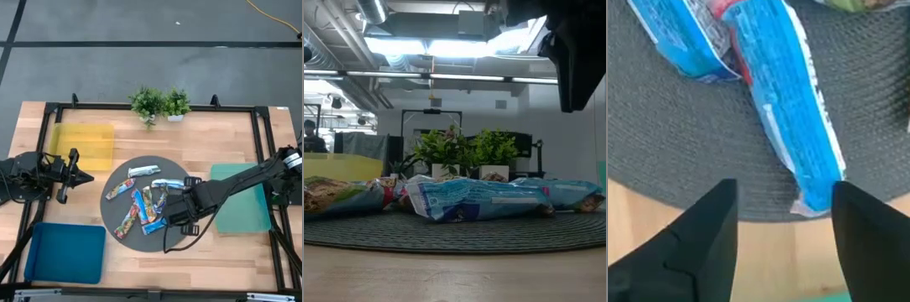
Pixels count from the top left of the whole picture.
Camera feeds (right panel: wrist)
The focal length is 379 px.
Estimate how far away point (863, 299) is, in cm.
8.2
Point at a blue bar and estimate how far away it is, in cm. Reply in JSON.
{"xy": [779, 88], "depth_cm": 16.7}
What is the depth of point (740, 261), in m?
0.23
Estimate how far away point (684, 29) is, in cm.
17.5
